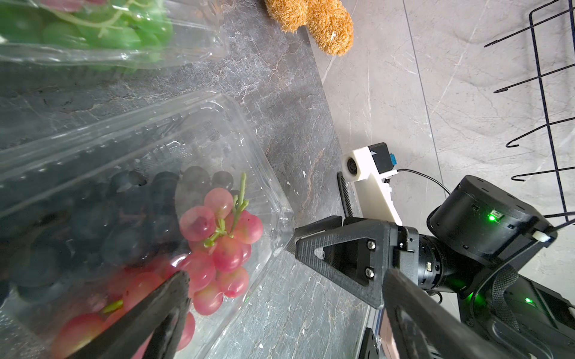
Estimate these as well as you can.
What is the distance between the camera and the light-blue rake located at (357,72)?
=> I can't see the light-blue rake here.
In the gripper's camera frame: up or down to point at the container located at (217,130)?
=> Up.
